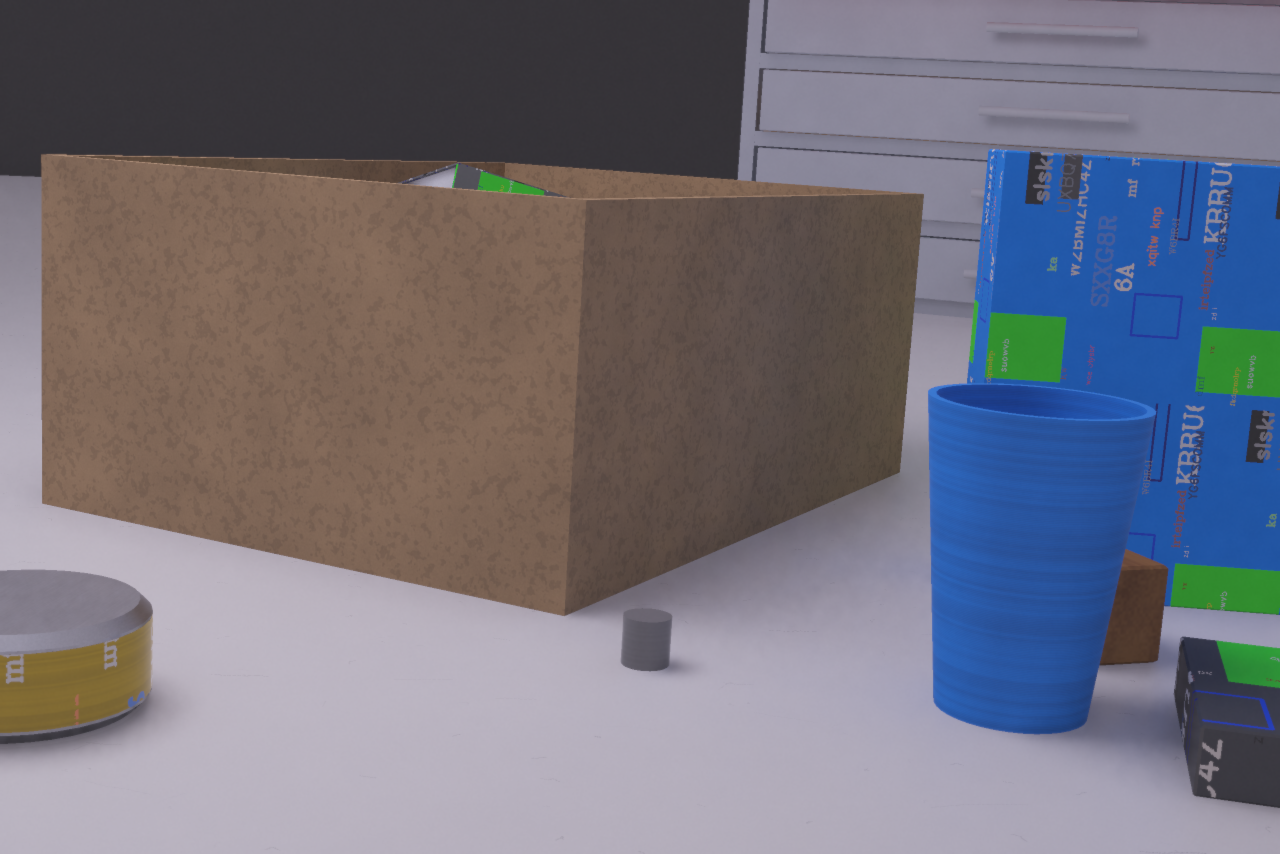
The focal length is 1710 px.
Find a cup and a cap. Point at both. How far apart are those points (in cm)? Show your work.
Cup: at (1027, 546), depth ≈ 57.6 cm
Cap: at (646, 639), depth ≈ 63.5 cm
Gap in the image plane ≈ 13.4 cm
Depth gap = 63.5 - 57.6 = 5.9 cm
Straight-line distance = sqrt(gap in the image plane^2 + depth gap^2) = sqrt(13.4^2 + 5.9^2) = 14.6 cm
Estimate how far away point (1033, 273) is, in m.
0.753
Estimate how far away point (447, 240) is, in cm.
70.7
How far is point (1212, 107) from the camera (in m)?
1.877
